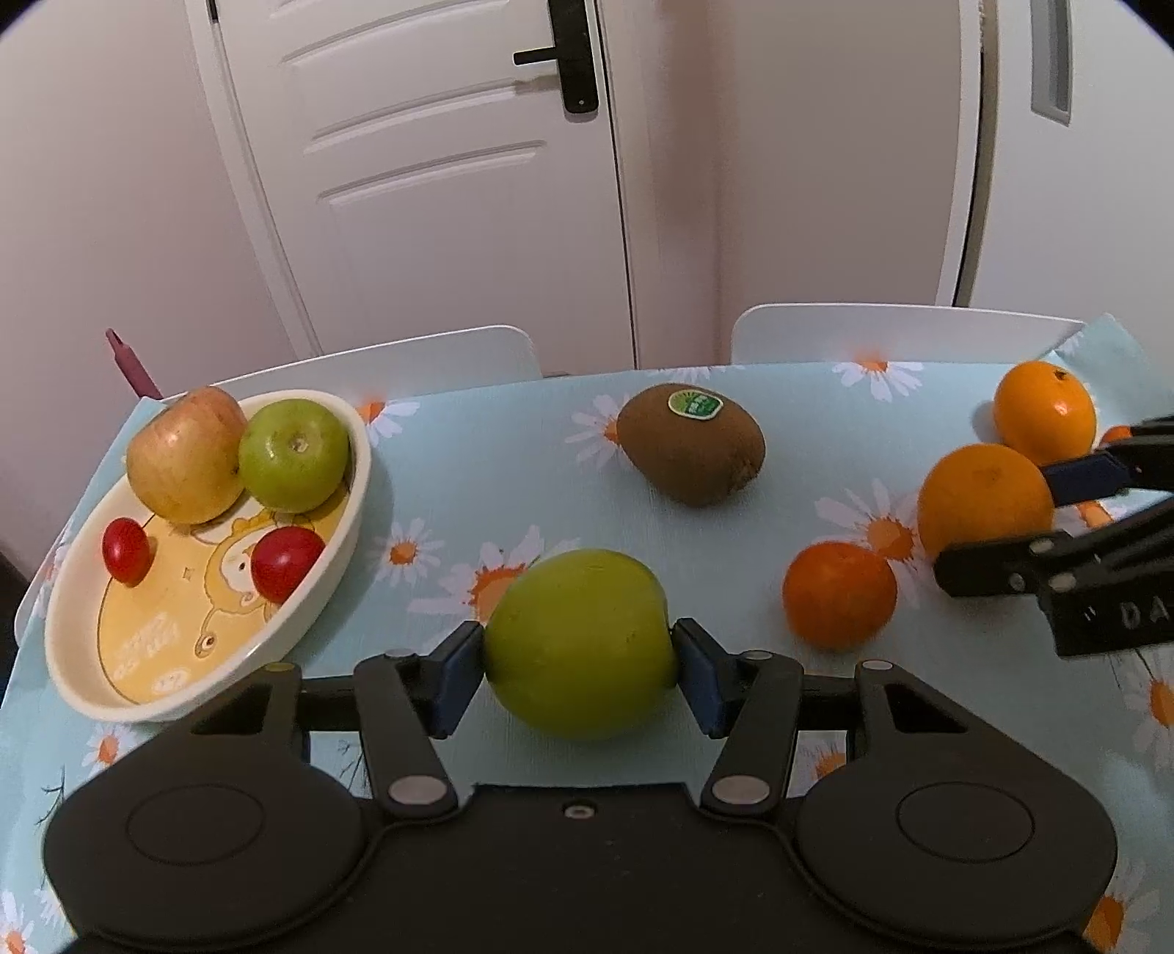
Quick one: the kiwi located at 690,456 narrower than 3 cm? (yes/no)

no

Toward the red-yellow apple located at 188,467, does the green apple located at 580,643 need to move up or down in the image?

up

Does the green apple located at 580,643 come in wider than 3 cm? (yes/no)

yes

